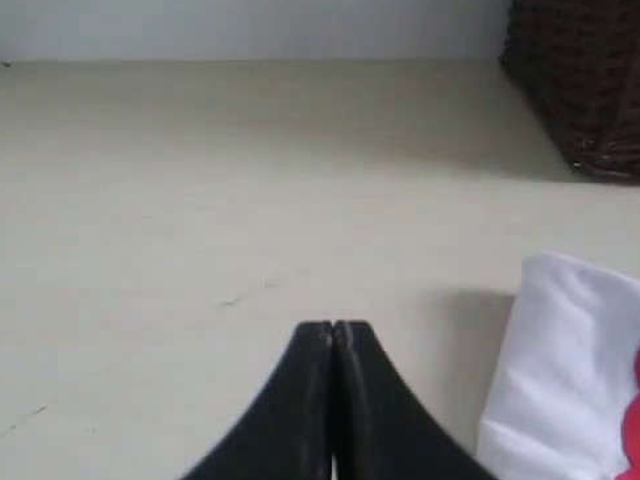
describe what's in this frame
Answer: A dark gripper points over a pale, mostly empty surface with a few dark scuffs, with white fabric with a red patch at the lower right and part of a dark brown woven basket at the top right.
Tell me the distance between the camera and pixel [511, 161]. Use m. Roughly is fine. Digits only.
Answer: 0.51
Does the basket at [636, 33] appear closer to the camera than the point at [594, 396] in this picture?
Answer: no
From the camera's point of view, is pixel [293, 353] or pixel [264, 122] farther away?
Answer: pixel [264, 122]
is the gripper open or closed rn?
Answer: looks closed
How much distance lies between pixel [264, 122] and pixel [511, 161], point to point (m)? Roughly is fine. Digits only.
Answer: 0.21
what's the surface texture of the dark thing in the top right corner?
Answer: It has a woven, wicker-like texture.
